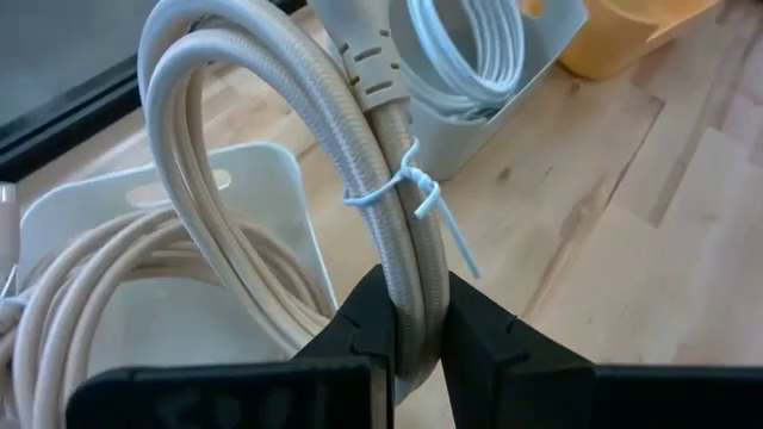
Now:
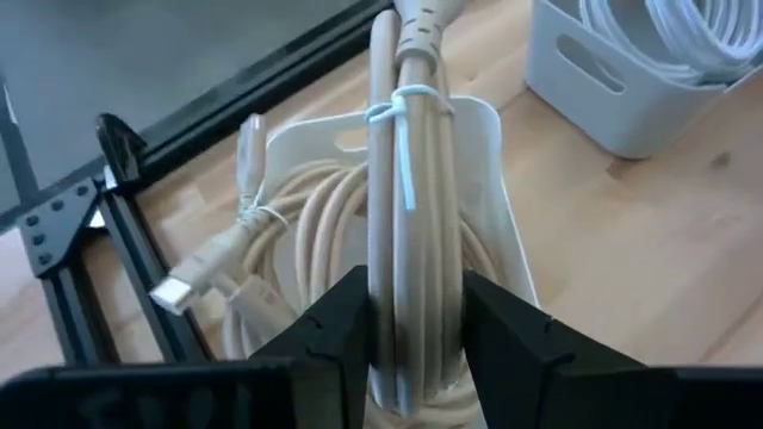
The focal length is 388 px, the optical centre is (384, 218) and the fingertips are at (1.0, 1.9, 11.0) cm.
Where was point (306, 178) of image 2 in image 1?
[66, 255]
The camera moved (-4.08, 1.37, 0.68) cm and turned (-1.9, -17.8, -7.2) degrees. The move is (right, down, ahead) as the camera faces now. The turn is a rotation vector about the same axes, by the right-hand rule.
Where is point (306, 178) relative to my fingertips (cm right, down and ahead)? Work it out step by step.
In image 1: (66, 255)
Lens distortion: small
With the camera's turn undone = (66, 255) rotated by (1.9, 17.8, 7.2) degrees = (230, 210)
Disparity in x = 230 − 306 = -76 px
Pixels from centre = 230 − 384 = -154 px
Depth = (focal length × move right − pixels from centre × move ahead) / disparity = (388 × (-4.08) − (-154) × 0.68) / (-76) = (-1583.04 − (-104.72)) / (-76) = -1478.32 / (-76) = 19.5 cm
Right of the camera = (x − centre x) × depth / focal length = (306 − 384) × 19.5 / 388 = -3.9 cm
Down from the camera = (y − centre y) × depth / focal length = (178 − 218) × 19.5 / 388 = -2.0 cm
Offset = (right, down, depth) − fingertips = (-3.9, -2.0, 19.5) − (1.0, 1.9, 11.0) = (-4.9, -3.9, 8.5) cm
Between the fingers? no
